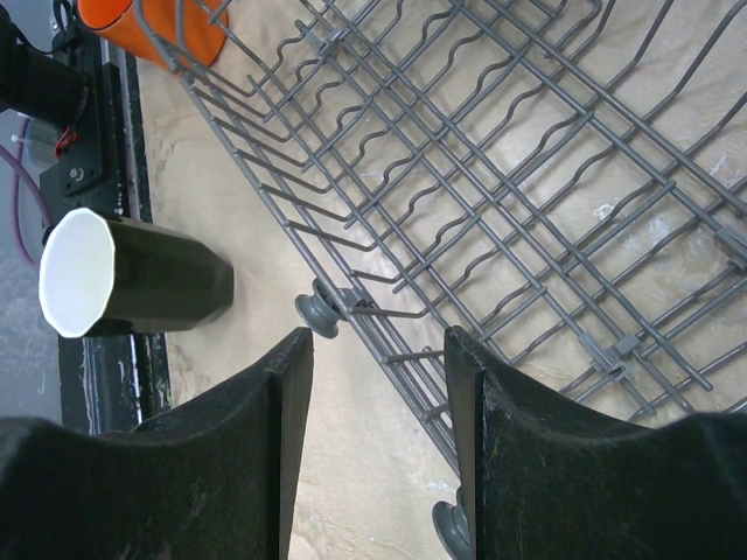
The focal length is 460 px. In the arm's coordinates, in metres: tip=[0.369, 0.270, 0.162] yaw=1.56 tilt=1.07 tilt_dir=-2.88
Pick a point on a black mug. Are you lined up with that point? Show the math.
Black mug: at (118, 274)
Where the gripper would land if it went straight down: (487, 336)
Offset right in the image ~ -0.197 m
Offset up in the image ~ 0.039 m
Image right, in the arm's axes = (cos(yaw), sin(yaw)) = (cos(1.56), sin(1.56)) = (0.011, 1.000)
Image up, in the arm's axes = (-sin(yaw), cos(yaw)) = (-1.000, 0.011)
Move = offset right * image right + offset up * image up = -0.197 * (0.011, 1.000) + 0.039 * (-1.000, 0.011) = (-0.041, -0.197) m
Target = tip + move = (0.369, 0.270) + (-0.041, -0.197) = (0.328, 0.073) m
Distance to move = sqrt((-0.041)**2 + (-0.197)**2) = 0.201 m
Lined up (within 0.02 m)? 0.201 >= 0.02, so no
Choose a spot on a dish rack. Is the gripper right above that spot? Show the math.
Dish rack: at (517, 172)
Where the gripper would land if it went straight down: (487, 336)
Offset right in the image ~ 0.023 m
Offset up in the image ~ 0.099 m
Image right, in the arm's axes = (cos(yaw), sin(yaw)) = (cos(1.56), sin(1.56)) = (0.011, 1.000)
Image up, in the arm's axes = (-sin(yaw), cos(yaw)) = (-1.000, 0.011)
Move = offset right * image right + offset up * image up = 0.023 * (0.011, 1.000) + 0.099 * (-1.000, 0.011) = (-0.099, 0.024) m
Target = tip + move = (0.369, 0.270) + (-0.099, 0.024) = (0.270, 0.294) m
Distance to move = sqrt((-0.099)**2 + 0.024**2) = 0.102 m
Lined up (within 0.02 m)? 0.102 >= 0.02, so no
